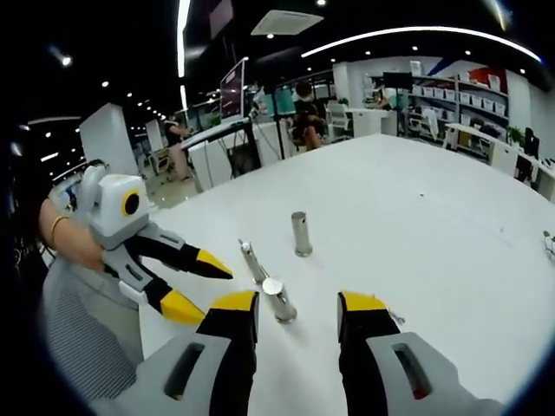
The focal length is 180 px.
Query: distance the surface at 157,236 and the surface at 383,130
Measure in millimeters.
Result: Approximately 4051 millimeters
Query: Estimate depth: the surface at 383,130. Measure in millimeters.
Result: Approximately 3180 millimeters
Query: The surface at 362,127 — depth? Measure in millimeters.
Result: Approximately 3022 millimeters
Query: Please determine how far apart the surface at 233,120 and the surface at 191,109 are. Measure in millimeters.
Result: Approximately 4987 millimeters
